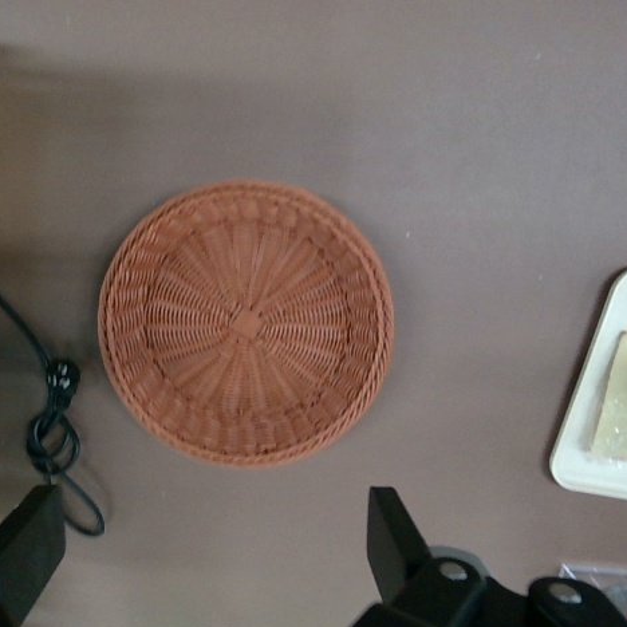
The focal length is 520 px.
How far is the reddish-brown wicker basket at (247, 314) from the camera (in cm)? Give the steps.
True span ≈ 29.1 cm
Edge pixels: (99, 323), (393, 323)
Span in the image = 393 − 99 = 294 px
Distance from the camera = focal length × true span / span in the image = 520 × 29.1 / 294 = 51.5 cm
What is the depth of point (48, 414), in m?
0.59
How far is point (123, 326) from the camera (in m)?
0.54
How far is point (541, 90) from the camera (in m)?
0.51
